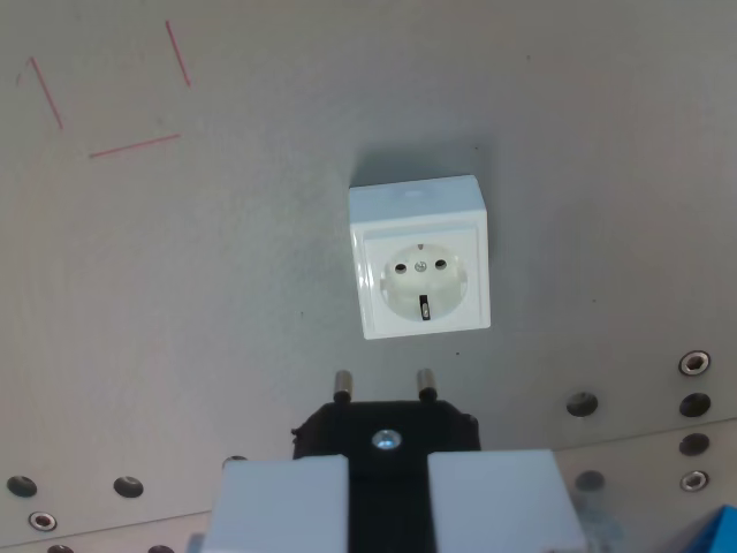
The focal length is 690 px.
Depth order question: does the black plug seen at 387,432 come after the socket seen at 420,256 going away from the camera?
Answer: No.
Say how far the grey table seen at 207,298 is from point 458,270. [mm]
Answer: Roughly 139 mm.
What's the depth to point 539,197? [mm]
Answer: Roughly 350 mm.
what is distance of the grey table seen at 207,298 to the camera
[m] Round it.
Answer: Roughly 0.37 m.
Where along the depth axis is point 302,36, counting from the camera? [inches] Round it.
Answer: Roughly 12 in.
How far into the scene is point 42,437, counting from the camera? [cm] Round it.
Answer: Roughly 41 cm.
